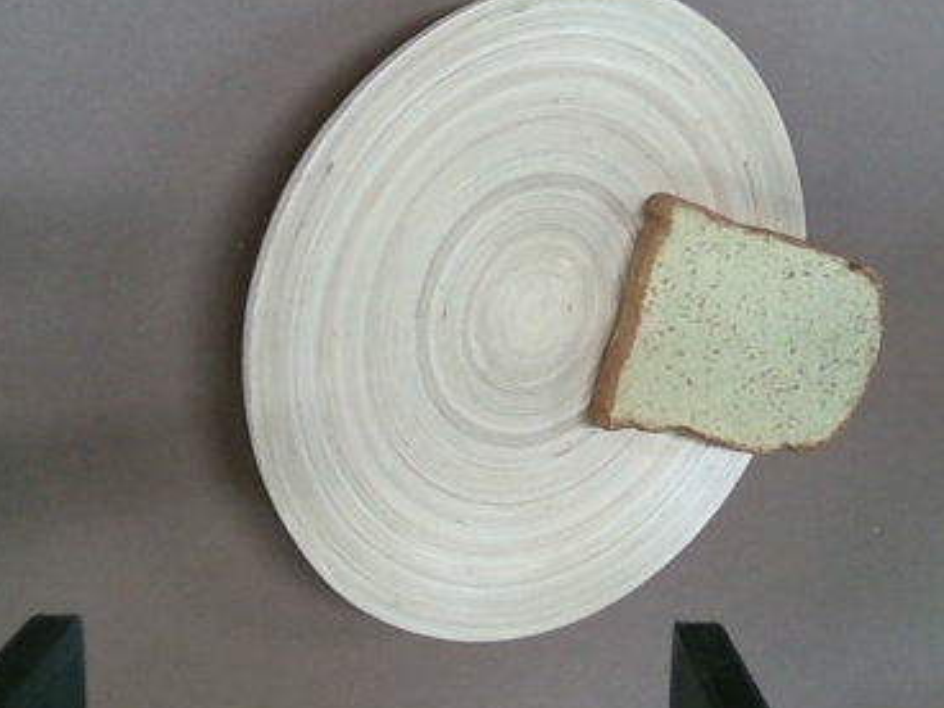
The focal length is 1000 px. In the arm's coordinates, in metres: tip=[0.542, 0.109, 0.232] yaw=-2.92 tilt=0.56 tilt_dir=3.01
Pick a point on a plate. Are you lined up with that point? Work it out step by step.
Plate: pixel (445, 255)
Where the gripper would land: (85, 290)
Offset right in the picture ≈ 0.145 m
Offset up in the picture ≈ -0.006 m (measured parallel to the ground, though from here the point appears above the landing spot)
Picture right, in the arm's axes = (cos(yaw), sin(yaw)) = (cos(-2.92), sin(-2.92)) = (-0.976, -0.220)
Picture up, in the arm's axes = (-sin(yaw), cos(yaw)) = (0.220, -0.976)
Move = offset right × picture right + offset up × picture up = 0.145 × (-0.976, -0.220) + (-0.006) × (0.220, -0.976) = (-0.143, -0.026) m
Target = tip + move = (0.542, 0.109) + (-0.143, -0.026) = (0.399, 0.083) m
Distance to move = √((-0.143)² + (-0.026)²) = 0.145 m
Lined up (within 0.02 m)? 0.145 ≥ 0.02, so no
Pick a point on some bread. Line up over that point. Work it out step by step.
Bread: pixel (747, 337)
Where the gripper would land: (85, 290)
Offset right in the picture ≈ 0.299 m
Offset up in the picture ≈ -0.064 m
Picture right, in the arm's axes = (cos(yaw), sin(yaw)) = (cos(-2.92), sin(-2.92)) = (-0.976, -0.220)
Picture up, in the arm's axes = (-sin(yaw), cos(yaw)) = (0.220, -0.976)
Move = offset right × picture right + offset up × picture up = 0.299 × (-0.976, -0.220) + (-0.064) × (0.220, -0.976) = (-0.306, -0.003) m
Target = tip + move = (0.542, 0.109) + (-0.306, -0.003) = (0.236, 0.106) m
Distance to move = √((-0.306)² + (-0.003)²) = 0.306 m
Lined up before the move (within 0.02 m)? 0.306 ≥ 0.02, so no
